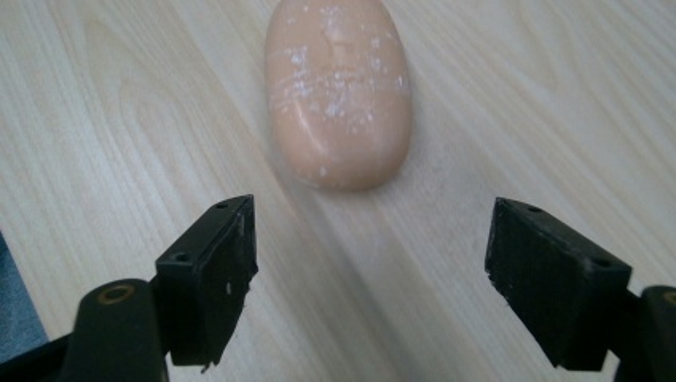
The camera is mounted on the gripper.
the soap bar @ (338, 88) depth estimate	13.0 centimeters.
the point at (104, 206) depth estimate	14.6 centimeters.
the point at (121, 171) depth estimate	14.9 centimeters.
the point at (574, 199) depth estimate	15.0 centimeters.
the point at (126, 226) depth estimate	14.4 centimeters.
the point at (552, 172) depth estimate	15.2 centimeters.
